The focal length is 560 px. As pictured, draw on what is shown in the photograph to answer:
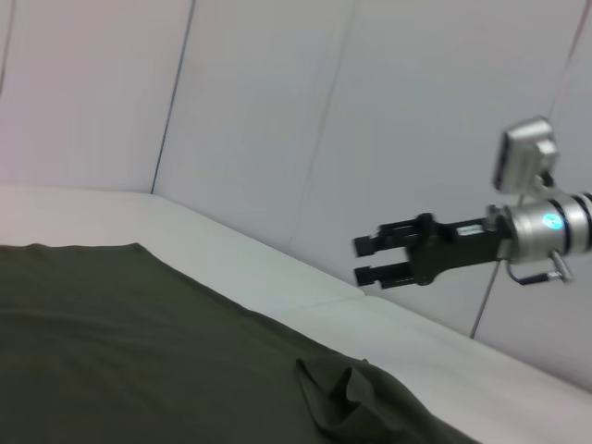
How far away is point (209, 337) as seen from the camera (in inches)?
23.81

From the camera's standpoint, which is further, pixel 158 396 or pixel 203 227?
pixel 203 227

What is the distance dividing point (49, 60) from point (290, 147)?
0.447m

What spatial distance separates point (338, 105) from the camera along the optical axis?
101.1 cm

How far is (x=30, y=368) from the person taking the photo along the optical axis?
452 mm

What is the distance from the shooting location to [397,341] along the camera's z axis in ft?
2.538

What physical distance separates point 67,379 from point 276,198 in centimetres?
68.3

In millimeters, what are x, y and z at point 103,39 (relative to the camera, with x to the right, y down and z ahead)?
(-343, -343, 1044)

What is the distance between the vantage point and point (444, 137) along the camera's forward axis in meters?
0.906

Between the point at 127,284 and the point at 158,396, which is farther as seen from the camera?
the point at 127,284

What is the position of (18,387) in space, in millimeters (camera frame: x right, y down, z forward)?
(-201, 120, 423)

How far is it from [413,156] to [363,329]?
31.9 cm

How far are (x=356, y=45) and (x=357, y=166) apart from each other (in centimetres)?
20.8

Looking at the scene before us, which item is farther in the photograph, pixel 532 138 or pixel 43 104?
pixel 43 104

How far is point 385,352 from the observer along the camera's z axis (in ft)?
2.349

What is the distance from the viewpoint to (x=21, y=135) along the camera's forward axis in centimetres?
99.2

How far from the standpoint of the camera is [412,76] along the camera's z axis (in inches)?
36.76

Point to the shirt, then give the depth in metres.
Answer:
(139,351), 0.530 metres
